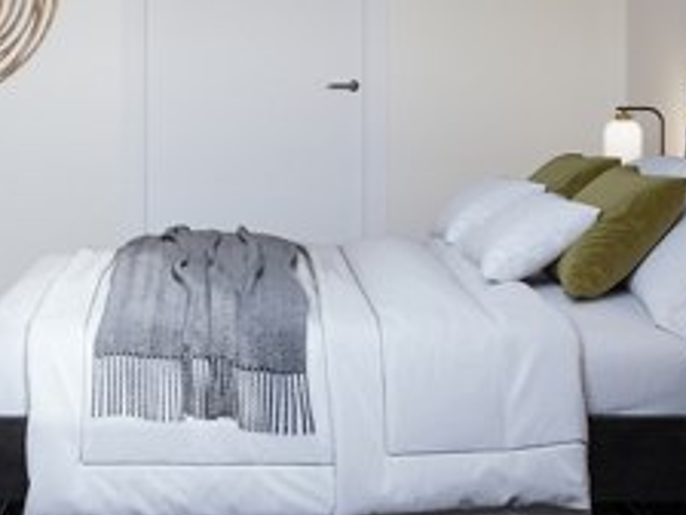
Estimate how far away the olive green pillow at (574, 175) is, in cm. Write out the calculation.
Endpoints: (527, 178), (621, 163)
True size ≈ 26.9 cm
Size in pixels = √((621 − 527)² + (178 − 163)²) = 95 px
Focal length ≈ 1570 px
Distance from the camera = focal length × true size ÷ size in pixels = 1570 × 26.9 ÷ 95 = 444.6 cm
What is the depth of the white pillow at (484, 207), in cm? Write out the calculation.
Endpoints: (436, 236), (532, 181)
True size ≈ 31.4 cm
Size in pixels = √((532 − 436)² + (236 − 181)²) = 111 px
Distance from the camera = focal length × true size ÷ size in pixels = 1570 × 31.4 ÷ 111 = 444.1 cm
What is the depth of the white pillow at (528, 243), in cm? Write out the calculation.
Endpoints: (485, 280), (587, 204)
True size ≈ 31.2 cm
Size in pixels = √((587 − 485)² + (280 − 204)²) = 127 px
Distance from the camera = focal length × true size ÷ size in pixels = 1570 × 31.2 ÷ 127 = 385.7 cm
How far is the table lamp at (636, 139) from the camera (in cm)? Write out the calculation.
Endpoints: (602, 133), (668, 133)
True size ≈ 21.2 cm
Size in pixels = 668 − 602 = 66 px
Distance from the camera = focal length × true size ÷ size in pixels = 1570 × 21.2 ÷ 66 = 504.3 cm
